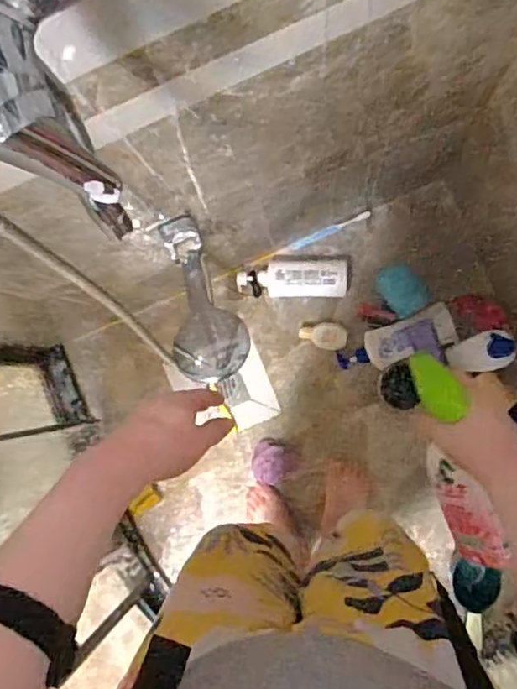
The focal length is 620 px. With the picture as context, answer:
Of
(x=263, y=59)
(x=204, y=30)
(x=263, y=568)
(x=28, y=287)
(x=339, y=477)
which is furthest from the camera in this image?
(x=339, y=477)

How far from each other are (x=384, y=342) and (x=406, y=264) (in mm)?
178

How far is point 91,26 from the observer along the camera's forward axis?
18.33 inches

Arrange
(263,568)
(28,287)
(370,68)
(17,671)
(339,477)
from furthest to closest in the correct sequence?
(339,477) > (28,287) > (263,568) > (370,68) > (17,671)

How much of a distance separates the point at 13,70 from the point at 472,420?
1190 millimetres

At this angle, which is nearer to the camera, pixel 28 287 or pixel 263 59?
pixel 263 59

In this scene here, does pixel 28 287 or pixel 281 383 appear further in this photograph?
pixel 281 383

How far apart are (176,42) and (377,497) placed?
106.2 cm

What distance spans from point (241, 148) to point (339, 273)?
2.022 feet

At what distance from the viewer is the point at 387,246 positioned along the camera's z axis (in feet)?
4.528

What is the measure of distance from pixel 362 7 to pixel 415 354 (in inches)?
34.46

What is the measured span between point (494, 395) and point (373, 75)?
0.799m

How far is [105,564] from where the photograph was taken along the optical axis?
52.84 inches

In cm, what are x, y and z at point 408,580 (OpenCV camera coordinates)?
(17.0, 26.7, 69.4)

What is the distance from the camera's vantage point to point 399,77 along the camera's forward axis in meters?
0.767

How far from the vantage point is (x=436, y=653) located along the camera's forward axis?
20.35 inches

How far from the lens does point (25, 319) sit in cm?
130.2

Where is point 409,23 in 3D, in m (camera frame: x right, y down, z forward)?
(0.158, -0.331, 0.650)

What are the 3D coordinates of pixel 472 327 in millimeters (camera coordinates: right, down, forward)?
(455, -34, 1312)

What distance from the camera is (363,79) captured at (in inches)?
28.81

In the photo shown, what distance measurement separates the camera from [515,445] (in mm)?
1280

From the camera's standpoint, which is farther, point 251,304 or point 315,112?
point 251,304

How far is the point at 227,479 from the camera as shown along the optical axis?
1.441m
